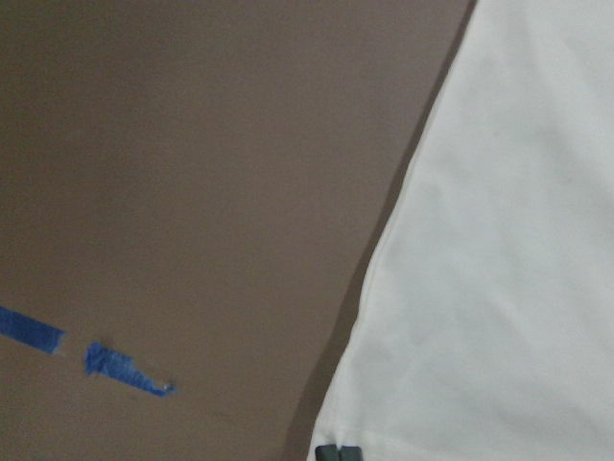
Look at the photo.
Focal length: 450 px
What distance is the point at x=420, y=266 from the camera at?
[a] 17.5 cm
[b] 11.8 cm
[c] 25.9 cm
[a]
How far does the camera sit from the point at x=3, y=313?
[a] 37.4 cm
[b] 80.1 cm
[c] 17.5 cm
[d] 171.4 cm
[c]
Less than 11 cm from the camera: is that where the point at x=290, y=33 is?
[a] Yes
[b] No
[b]
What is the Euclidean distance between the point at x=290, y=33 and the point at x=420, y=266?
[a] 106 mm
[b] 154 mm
[a]
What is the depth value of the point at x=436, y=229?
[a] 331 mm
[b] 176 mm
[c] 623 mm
[b]
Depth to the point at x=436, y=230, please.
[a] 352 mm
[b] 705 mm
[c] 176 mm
[c]
